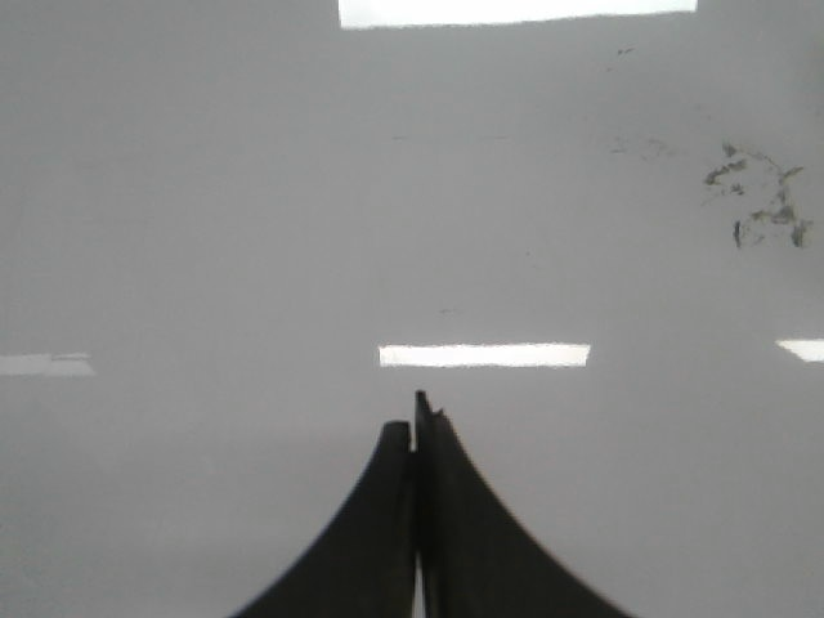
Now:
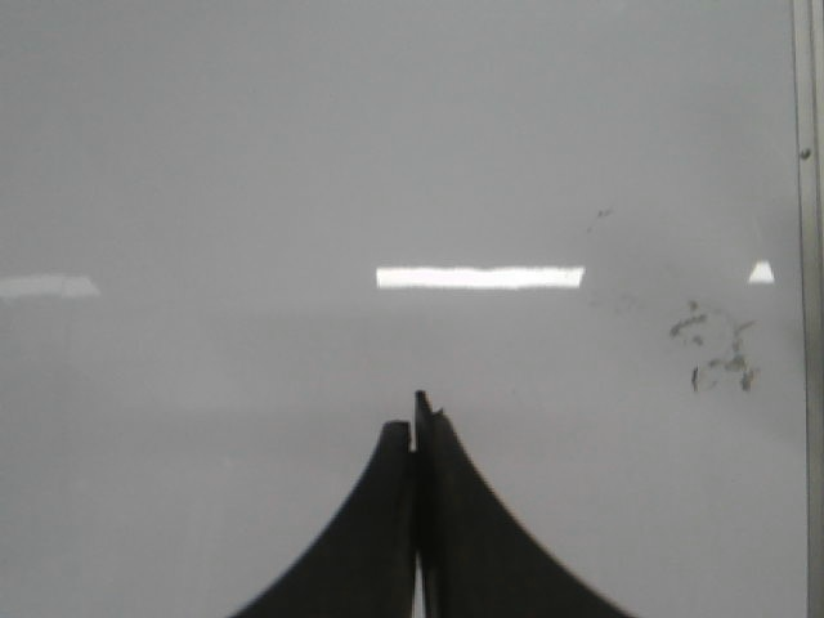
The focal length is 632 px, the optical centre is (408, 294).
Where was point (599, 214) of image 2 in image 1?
[619, 55]
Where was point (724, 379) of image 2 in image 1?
[771, 233]
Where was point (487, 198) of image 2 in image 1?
[494, 40]
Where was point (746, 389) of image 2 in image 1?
[798, 245]
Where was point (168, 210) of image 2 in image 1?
[141, 54]
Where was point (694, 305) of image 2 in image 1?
[731, 150]
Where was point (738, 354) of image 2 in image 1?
[785, 205]
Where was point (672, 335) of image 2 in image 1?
[708, 184]
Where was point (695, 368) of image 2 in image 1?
[737, 222]
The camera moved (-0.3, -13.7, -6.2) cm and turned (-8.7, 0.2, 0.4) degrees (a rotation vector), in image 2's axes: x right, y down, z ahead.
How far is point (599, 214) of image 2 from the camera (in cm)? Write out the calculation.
In image 1: (619, 55)
Lens distortion: small
Corrected for the turn = (619, 55) rotated by (8.7, -0.2, -0.4) degrees = (630, -64)
Parallax in y = -64 − 214 = -278 px
Pixels from centre = -64 − 294 = -358 px
Depth = (focal length × move down − pixels from centre × move ahead) / parallax = (632 × (-13.7) − (-358) × (-6.2)) / (-278) = (-8658.4 − 2219.6) / (-278) = -10878 / (-278) = 39.1 cm
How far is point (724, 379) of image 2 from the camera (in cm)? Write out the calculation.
In image 1: (771, 233)
Lens distortion: small
Corrected for the turn = (771, 233) rotated by (8.7, -0.2, -0.4) degrees = (777, 132)
Parallax in y = 132 − 379 = -247 px
Pixels from centre = 132 − 294 = -162 px
Depth = (focal length × move down − pixels from centre × move ahead) / parallax = (632 × (-13.7) − (-162) × (-6.2)) / (-247) = (-8658.4 − 1004.4) / (-247) = -9662.8 / (-247) = 39.1 cm
